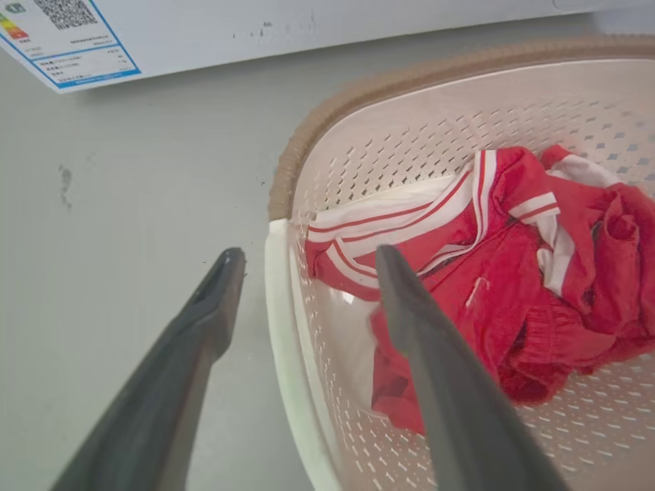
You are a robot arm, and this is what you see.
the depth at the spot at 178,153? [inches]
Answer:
12.8 inches
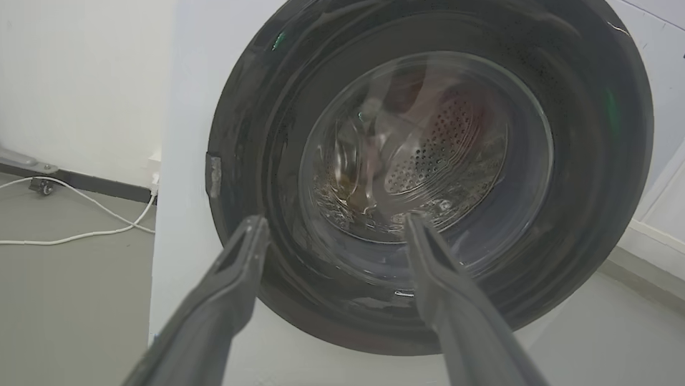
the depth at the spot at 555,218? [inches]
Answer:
17.6 inches
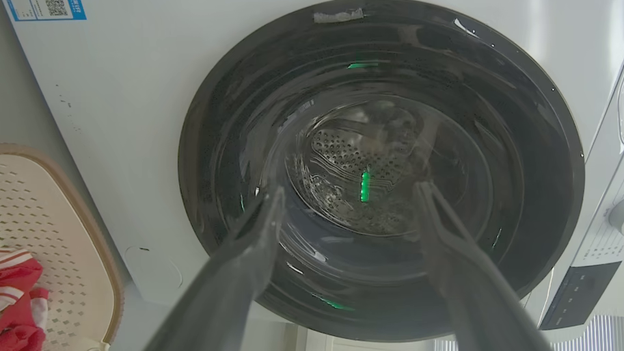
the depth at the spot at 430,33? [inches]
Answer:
12.1 inches
